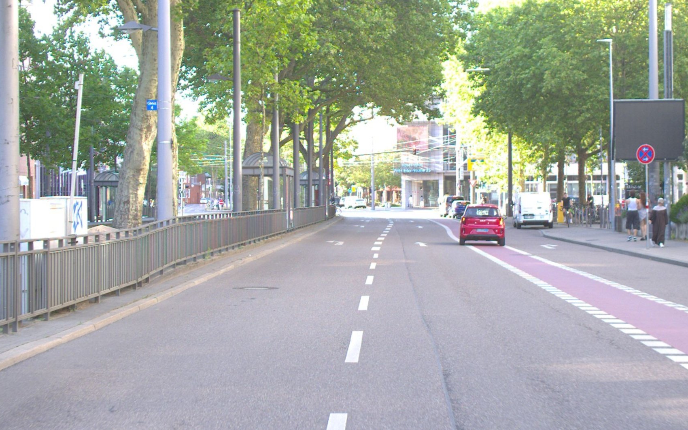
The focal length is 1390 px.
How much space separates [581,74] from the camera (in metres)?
77.2

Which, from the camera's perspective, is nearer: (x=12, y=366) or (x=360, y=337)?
(x=12, y=366)

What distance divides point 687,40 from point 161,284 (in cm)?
5968

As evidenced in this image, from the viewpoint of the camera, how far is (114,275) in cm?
1935

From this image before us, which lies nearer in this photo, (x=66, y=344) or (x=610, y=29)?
(x=66, y=344)

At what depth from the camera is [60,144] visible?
7124 centimetres

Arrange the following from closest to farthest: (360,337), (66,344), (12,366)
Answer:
(12,366) < (66,344) < (360,337)

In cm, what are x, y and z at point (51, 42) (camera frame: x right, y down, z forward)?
(-1465, -859, 6913)

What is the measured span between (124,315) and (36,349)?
3957 millimetres

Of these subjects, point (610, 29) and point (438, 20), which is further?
point (610, 29)

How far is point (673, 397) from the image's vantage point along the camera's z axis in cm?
1070

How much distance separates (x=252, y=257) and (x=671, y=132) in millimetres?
20636

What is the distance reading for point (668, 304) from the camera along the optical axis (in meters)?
20.5

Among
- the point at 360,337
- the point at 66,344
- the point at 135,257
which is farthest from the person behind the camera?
the point at 135,257

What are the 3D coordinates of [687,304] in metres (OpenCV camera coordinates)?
(5.07, 1.31, 20.54)

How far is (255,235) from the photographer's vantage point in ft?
126

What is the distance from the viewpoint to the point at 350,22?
6295 cm

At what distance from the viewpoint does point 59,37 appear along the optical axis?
70.0 m

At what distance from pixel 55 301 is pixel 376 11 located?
41.3 meters

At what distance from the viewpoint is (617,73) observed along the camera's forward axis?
78113 mm

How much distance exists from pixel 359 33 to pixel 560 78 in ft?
80.5

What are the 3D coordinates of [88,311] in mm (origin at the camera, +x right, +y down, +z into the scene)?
(-3245, 1218, 17576)

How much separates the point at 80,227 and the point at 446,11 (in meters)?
44.0
